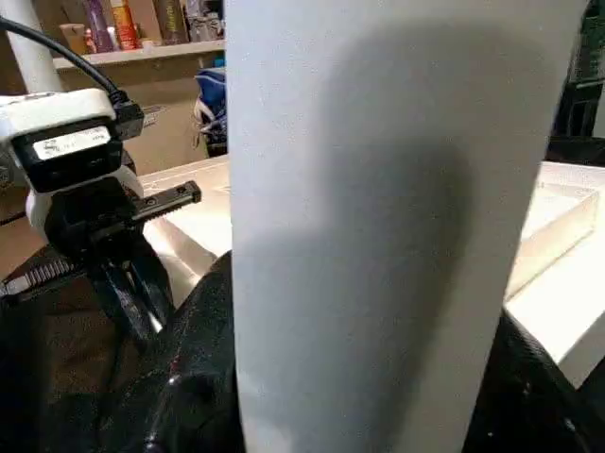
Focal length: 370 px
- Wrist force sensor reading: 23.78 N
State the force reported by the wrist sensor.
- 23.78 N
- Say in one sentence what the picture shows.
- A close-up of a smooth white object with a shadow on it blocks much of the view of an indoor workspace with robotic equipment and a shelf of bottles.
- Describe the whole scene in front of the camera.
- A large, plain white object fills the middle of the view, with a soft shadow falling across it. Behind it are a pale surface with raised edges and, on the left, a black and white mechanical device with a cable. A shelf holding bottles and other small items is in the upper left background.
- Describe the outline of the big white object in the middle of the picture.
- Four-sided, tapering towards the bottom
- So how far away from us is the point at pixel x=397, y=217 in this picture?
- It's 4.8 cm away.
